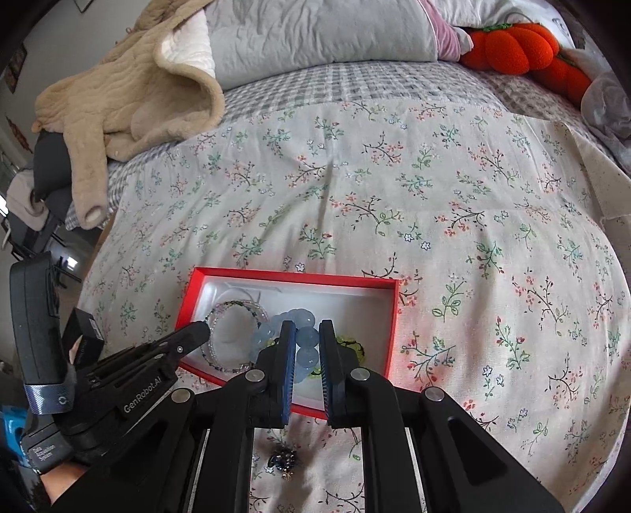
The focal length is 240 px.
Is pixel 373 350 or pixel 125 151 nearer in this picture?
pixel 373 350

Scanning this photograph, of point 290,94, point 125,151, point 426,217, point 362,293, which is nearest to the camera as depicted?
point 362,293

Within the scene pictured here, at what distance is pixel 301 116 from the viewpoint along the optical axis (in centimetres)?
32.6

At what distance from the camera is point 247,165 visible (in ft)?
1.189

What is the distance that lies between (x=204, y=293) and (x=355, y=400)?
18.7 cm

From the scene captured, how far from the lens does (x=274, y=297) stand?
0.194 meters

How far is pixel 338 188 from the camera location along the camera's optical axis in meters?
0.280

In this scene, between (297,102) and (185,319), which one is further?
(297,102)

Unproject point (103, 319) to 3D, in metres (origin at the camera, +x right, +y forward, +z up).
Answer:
(-0.361, 0.306, -0.093)

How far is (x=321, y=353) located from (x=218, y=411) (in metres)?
0.049

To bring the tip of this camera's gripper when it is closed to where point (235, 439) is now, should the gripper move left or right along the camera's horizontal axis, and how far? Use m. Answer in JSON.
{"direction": "left", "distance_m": 0.020}

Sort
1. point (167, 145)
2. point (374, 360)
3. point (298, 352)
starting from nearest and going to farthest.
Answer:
1. point (298, 352)
2. point (374, 360)
3. point (167, 145)

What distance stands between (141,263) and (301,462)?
356 mm

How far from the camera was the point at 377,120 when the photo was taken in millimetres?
291

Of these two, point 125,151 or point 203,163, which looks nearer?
point 203,163

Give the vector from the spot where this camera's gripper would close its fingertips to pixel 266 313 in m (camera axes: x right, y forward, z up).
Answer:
(-0.035, 0.062, -0.001)

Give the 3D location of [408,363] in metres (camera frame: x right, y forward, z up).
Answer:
(0.080, 0.171, -0.078)

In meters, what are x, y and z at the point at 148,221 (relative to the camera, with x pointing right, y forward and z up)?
(-0.306, 0.386, 0.085)

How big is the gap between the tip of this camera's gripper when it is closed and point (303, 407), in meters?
0.052

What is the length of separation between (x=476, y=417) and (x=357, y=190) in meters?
0.267

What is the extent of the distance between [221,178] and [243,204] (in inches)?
3.96

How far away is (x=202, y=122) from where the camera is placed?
0.375 m

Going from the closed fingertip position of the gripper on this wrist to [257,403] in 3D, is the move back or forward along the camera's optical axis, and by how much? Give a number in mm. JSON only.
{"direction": "back", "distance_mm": 61}

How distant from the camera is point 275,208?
302mm

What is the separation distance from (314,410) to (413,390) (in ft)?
0.278

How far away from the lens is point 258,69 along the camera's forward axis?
0.467m

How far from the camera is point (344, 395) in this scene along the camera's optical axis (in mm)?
71
